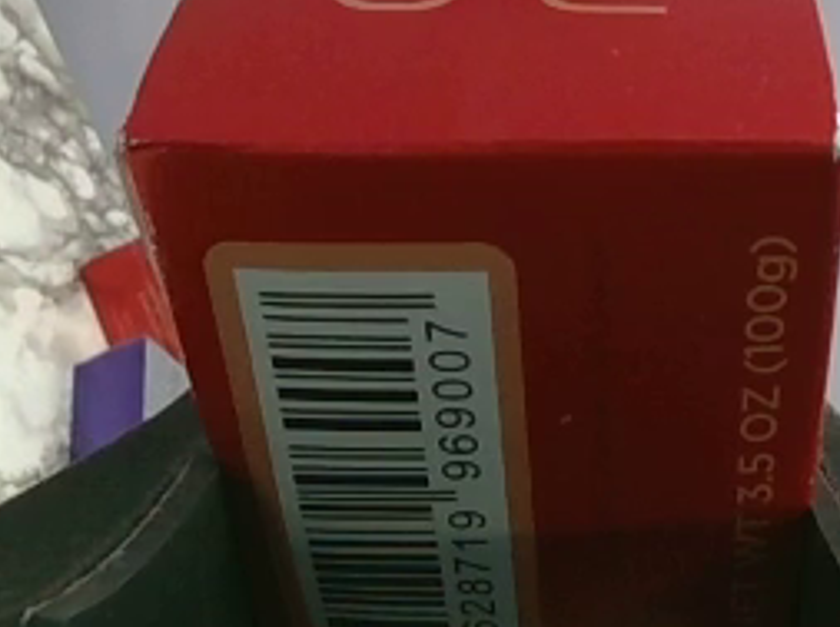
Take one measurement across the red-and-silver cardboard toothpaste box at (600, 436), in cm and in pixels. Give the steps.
True size ≈ 4.3 cm
Edges: (214, 436), (818, 436)
Size in the image = 818 - 214 = 604 px
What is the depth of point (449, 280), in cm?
8.5
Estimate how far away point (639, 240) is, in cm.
8.3
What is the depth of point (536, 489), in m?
0.09
